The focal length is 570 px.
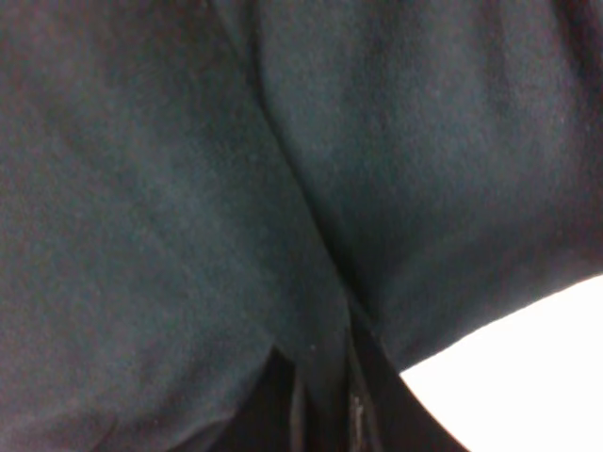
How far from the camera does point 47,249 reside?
12.5cm

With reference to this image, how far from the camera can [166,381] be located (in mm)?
142

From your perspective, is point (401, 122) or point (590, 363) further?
point (590, 363)

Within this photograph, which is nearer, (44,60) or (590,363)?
(44,60)

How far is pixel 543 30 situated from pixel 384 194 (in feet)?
0.146

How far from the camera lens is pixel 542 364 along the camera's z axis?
159 mm

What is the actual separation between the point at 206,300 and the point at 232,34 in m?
0.058

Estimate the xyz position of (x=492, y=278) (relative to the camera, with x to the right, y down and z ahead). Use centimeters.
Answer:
(4.6, 1.3, 14.2)

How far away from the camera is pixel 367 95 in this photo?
117 mm

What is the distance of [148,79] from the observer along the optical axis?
10.7cm

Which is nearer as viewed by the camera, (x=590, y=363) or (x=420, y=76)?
(x=420, y=76)

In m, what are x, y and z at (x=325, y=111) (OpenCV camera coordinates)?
(0.005, -0.024, 0.119)

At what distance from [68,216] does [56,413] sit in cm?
5.7

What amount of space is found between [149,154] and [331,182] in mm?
38

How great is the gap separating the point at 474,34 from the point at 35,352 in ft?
0.390

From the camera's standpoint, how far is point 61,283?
0.129 meters

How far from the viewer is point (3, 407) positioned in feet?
0.473

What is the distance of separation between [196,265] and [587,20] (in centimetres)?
9.4

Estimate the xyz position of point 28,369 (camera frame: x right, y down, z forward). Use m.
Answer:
(-0.065, 0.034, 0.137)

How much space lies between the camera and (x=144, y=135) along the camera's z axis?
11.2 centimetres

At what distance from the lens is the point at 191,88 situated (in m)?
0.109
